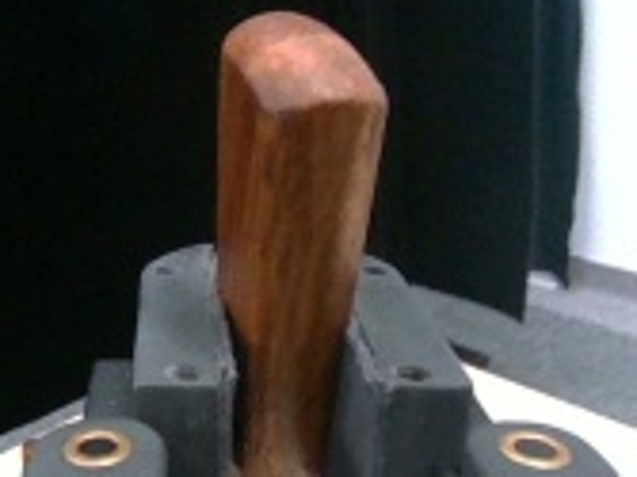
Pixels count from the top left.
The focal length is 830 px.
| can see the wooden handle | yes |
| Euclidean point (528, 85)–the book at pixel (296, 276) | book not found |
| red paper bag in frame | no |
